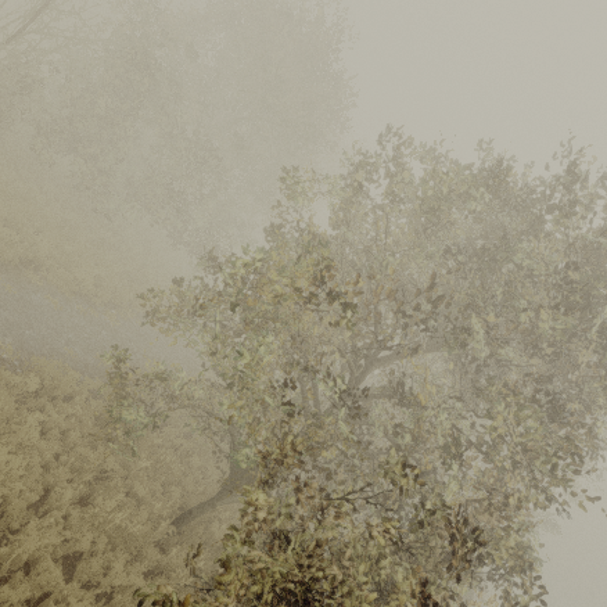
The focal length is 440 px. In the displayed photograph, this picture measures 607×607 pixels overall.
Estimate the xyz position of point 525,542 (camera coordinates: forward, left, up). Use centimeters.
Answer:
(864, -463, -495)

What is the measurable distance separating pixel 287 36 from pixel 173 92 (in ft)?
18.1

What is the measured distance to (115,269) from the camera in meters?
18.6

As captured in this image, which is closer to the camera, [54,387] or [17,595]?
[17,595]

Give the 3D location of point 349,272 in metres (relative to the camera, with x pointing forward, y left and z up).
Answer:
(10.81, -1.19, 0.77)

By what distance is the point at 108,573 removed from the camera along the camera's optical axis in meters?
9.07

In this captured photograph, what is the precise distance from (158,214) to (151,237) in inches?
253

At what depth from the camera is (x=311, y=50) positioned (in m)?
20.3

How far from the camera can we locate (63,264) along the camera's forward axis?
15604mm

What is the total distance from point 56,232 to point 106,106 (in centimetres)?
506

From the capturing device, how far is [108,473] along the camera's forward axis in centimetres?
1049

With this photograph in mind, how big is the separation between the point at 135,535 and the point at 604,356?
964cm

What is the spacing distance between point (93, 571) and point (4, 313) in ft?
22.1

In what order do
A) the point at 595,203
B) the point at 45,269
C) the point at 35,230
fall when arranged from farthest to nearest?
the point at 35,230 → the point at 45,269 → the point at 595,203

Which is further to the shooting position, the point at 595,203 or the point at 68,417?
the point at 68,417

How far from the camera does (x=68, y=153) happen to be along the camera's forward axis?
19.3 m

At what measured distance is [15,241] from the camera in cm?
1420

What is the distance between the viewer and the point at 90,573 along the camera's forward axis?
8.23 meters

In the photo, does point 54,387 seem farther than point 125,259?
No

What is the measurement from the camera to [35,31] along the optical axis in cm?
1437

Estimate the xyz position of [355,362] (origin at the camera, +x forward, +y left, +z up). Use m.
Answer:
(10.47, -1.29, -1.39)

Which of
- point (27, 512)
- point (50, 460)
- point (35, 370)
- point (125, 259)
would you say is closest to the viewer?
point (27, 512)

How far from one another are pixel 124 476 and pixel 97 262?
9.68m
